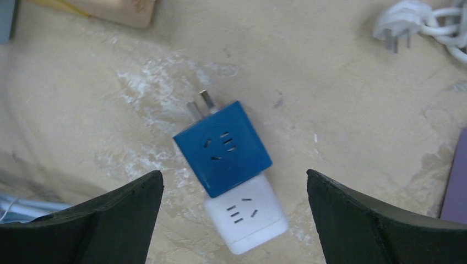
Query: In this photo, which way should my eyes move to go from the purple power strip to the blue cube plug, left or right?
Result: left
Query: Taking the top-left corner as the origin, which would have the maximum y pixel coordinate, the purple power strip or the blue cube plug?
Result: the purple power strip
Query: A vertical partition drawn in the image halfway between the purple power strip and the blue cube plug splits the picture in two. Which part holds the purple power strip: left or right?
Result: right
